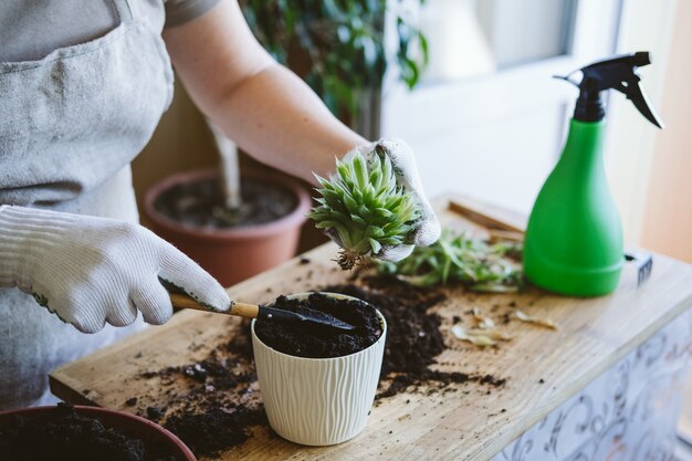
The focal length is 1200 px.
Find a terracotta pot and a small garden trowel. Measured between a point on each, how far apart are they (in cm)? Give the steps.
Terracotta pot: at (232, 242), depth ≈ 204.6 cm
Small garden trowel: at (262, 312), depth ≈ 109.3 cm
Offset in the image plane ≈ 12.9 cm
Depth offset = 204.6 − 109.3 = 95.3 cm
Total distance = √(offset in the image plane² + depth offset²) = √(12.9² + 95.3²) = 96.2 cm
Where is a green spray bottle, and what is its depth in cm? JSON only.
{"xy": [584, 194], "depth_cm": 131.6}
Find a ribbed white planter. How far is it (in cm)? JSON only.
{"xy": [318, 390], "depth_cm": 107.9}
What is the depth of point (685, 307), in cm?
134.4
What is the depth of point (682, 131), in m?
1.839
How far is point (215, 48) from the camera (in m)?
1.312
